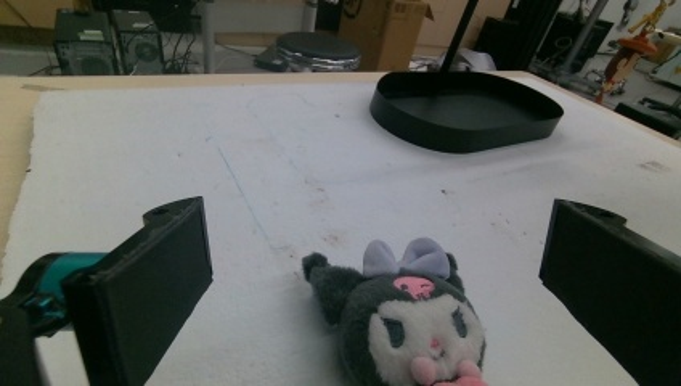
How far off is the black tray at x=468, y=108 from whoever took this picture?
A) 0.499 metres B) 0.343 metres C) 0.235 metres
A) 0.499 metres
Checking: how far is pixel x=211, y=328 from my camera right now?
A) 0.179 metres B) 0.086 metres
A) 0.179 metres
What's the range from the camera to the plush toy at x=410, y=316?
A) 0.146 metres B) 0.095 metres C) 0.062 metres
A) 0.146 metres
